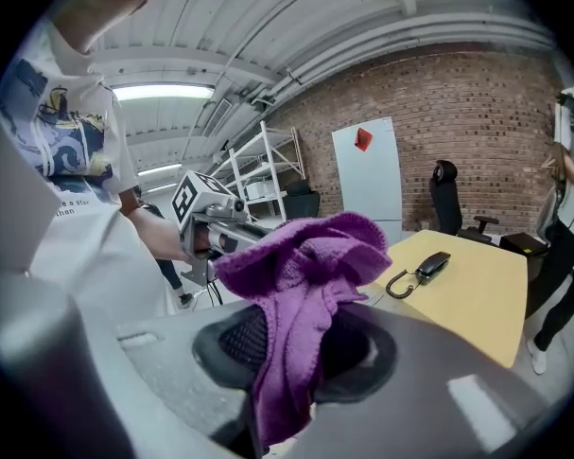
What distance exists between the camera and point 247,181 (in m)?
2.446

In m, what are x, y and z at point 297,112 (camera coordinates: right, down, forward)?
(0.134, -1.741, 1.769)

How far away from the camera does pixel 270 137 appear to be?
1.760 metres

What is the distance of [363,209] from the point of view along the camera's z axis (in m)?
1.143

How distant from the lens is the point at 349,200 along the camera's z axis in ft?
3.937

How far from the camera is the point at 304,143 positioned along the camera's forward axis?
191.0 centimetres

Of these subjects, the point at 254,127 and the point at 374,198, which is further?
the point at 254,127

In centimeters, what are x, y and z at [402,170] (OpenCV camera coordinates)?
(123.5, -63.3, 121.0)

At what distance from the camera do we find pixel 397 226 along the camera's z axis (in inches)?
39.07

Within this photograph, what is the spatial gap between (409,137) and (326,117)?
1.044m

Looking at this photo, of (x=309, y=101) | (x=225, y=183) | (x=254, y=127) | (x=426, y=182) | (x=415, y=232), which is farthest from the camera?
(x=225, y=183)

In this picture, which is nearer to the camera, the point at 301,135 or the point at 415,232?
the point at 415,232

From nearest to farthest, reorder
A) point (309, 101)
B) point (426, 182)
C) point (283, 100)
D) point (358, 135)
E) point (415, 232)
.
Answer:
point (358, 135)
point (426, 182)
point (415, 232)
point (309, 101)
point (283, 100)

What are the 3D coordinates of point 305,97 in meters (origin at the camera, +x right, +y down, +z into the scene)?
(0.242, -1.873, 1.579)

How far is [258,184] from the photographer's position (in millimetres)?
2081

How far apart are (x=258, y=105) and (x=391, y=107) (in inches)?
77.56

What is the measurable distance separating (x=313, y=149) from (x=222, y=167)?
1770mm

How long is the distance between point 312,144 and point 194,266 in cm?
212.0

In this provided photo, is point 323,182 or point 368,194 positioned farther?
point 323,182

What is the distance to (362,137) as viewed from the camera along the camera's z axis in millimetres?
921

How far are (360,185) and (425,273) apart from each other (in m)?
0.947

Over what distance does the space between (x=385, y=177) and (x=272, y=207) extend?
213.9cm

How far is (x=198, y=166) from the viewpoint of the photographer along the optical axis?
4.352 meters
